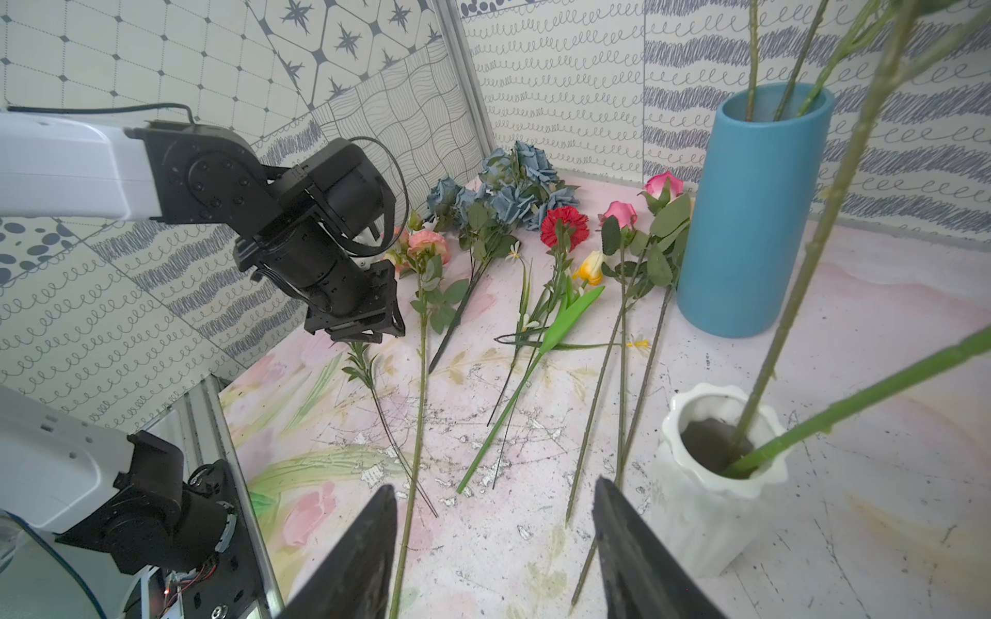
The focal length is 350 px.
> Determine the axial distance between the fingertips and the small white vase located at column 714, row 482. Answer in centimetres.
4.0cm
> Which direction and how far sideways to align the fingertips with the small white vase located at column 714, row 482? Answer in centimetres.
Right by 9.6cm
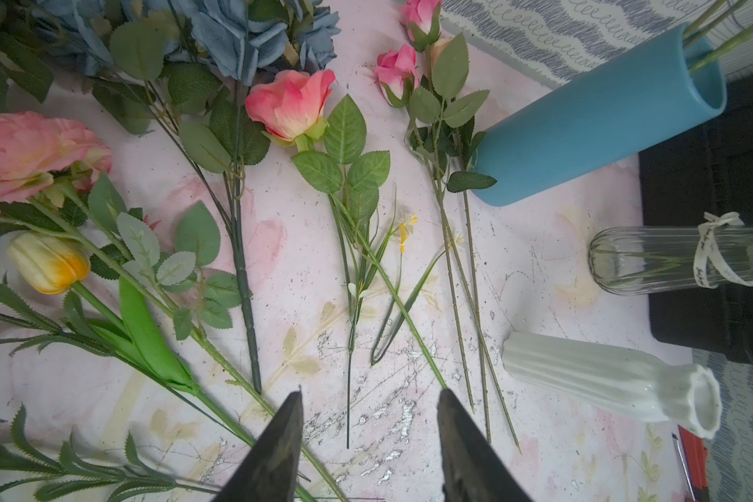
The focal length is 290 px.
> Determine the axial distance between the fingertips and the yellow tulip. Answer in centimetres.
10.9cm
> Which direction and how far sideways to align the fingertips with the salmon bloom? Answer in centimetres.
Left by 21.3cm
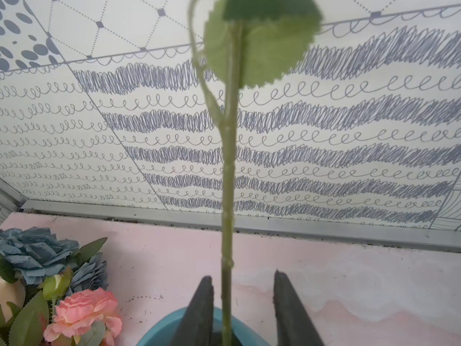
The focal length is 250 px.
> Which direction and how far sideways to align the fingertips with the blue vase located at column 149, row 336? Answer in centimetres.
Left by 4.3cm
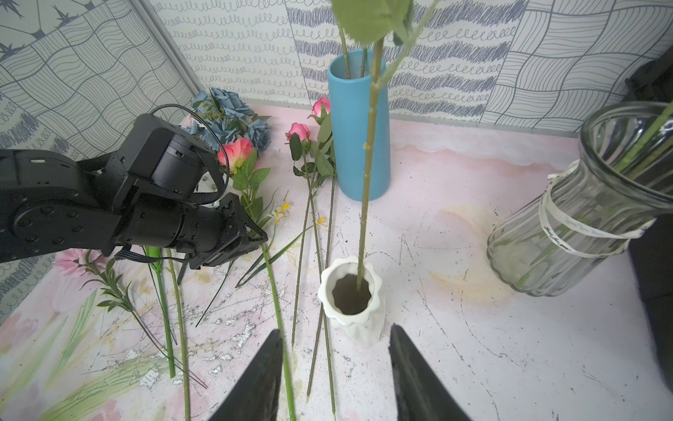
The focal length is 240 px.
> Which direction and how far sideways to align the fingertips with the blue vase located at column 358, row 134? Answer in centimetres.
Right by 3.2cm
